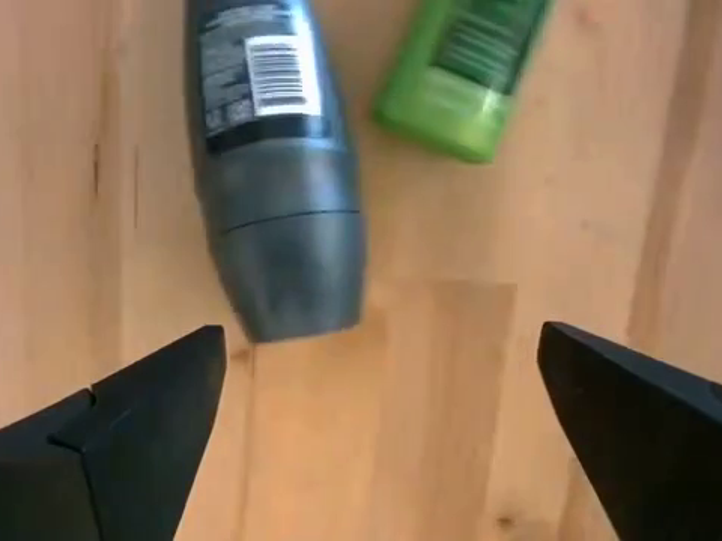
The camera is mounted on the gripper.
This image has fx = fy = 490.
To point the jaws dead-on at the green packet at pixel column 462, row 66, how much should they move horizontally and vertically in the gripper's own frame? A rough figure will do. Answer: 2 centimeters right, 6 centimeters up.
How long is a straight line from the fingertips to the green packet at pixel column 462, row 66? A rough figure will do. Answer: Approx. 8 centimeters.
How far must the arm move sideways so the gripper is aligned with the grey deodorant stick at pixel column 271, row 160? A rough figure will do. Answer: 3 centimeters left.
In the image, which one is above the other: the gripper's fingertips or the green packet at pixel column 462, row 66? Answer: The green packet at pixel column 462, row 66.
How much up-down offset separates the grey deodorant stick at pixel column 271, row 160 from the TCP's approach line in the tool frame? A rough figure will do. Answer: 4 centimeters up.
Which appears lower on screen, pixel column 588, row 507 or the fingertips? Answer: Pixel column 588, row 507.
